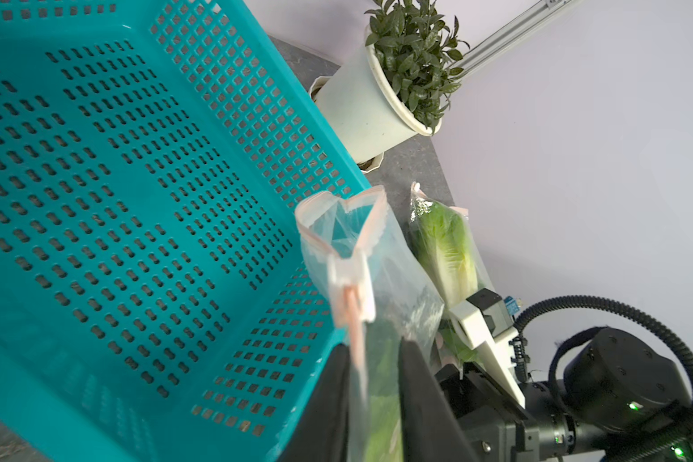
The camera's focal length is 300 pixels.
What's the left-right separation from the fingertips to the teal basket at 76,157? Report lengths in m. left by 0.226 m
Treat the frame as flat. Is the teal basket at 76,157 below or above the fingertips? above
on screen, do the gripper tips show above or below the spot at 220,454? above
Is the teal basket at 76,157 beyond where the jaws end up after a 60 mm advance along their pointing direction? yes
